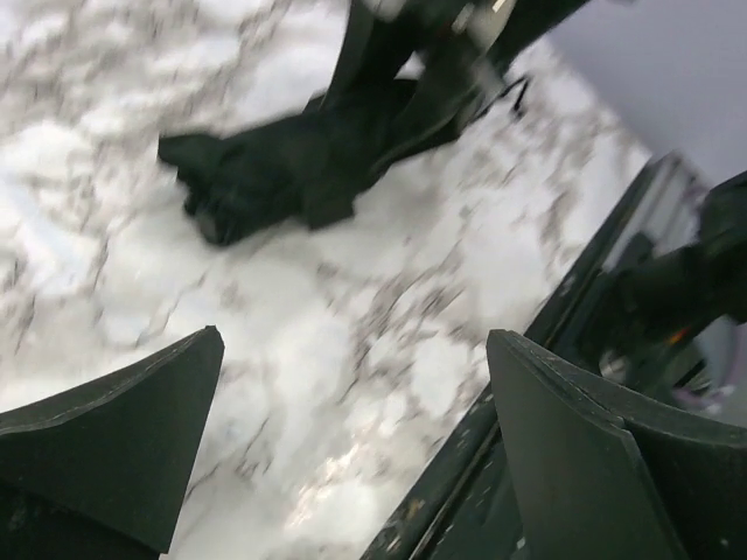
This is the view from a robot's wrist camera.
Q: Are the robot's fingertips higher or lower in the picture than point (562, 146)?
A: lower
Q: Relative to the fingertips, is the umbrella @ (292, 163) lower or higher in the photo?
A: higher
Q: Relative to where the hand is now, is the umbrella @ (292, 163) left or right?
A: left
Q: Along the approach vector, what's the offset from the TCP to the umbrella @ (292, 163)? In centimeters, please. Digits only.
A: 11.7
